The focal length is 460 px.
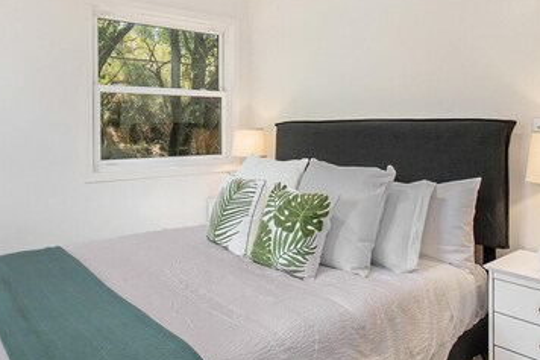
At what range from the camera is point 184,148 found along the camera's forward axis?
383 centimetres

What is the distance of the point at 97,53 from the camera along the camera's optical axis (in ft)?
10.7

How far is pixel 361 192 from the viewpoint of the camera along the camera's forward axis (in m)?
2.25

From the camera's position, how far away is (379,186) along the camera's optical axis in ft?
7.46

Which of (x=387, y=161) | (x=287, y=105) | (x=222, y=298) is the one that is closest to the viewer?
(x=222, y=298)

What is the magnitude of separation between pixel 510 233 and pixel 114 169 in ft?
8.59

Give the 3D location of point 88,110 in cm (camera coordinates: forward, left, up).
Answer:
(320, 128, 50)

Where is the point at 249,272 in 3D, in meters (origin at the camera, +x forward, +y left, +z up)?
(2.16, 0.10, -0.42)

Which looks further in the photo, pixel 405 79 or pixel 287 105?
pixel 287 105

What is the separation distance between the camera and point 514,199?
2.41 m

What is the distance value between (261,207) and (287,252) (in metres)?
0.43

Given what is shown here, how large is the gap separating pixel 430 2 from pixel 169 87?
6.80 feet

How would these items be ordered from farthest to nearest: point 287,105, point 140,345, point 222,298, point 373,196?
point 287,105 → point 373,196 → point 222,298 → point 140,345

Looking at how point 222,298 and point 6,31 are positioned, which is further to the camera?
point 6,31

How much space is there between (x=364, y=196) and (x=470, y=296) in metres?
0.65

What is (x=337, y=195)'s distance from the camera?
229 centimetres

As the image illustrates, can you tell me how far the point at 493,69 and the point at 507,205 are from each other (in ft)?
2.40

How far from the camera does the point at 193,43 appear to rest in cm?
379

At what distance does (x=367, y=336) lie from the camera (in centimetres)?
175

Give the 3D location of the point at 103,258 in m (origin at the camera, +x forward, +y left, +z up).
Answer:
(2.35, 0.84, -0.39)

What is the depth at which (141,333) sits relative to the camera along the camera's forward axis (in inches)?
59.7

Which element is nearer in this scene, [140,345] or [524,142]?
[140,345]

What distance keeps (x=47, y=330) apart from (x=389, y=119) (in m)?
2.20
